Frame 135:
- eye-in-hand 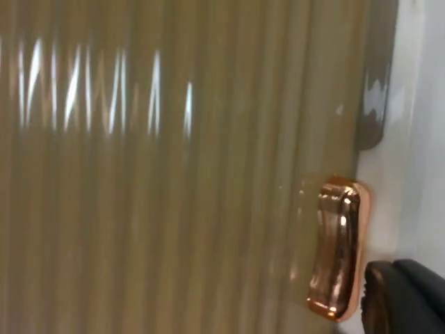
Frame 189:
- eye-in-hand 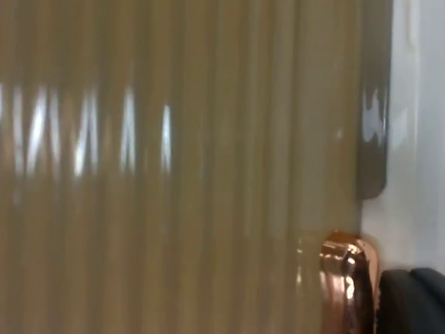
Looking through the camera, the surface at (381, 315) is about 116 mm away.
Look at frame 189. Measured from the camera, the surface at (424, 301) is 97 mm away.
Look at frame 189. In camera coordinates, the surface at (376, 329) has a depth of 123 mm.
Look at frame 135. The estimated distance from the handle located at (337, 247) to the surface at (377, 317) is 28 mm.
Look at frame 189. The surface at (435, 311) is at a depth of 93 mm.
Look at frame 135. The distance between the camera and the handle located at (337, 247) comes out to 132 mm.
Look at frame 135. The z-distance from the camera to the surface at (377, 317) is 107 mm.
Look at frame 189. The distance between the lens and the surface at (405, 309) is 96 mm.
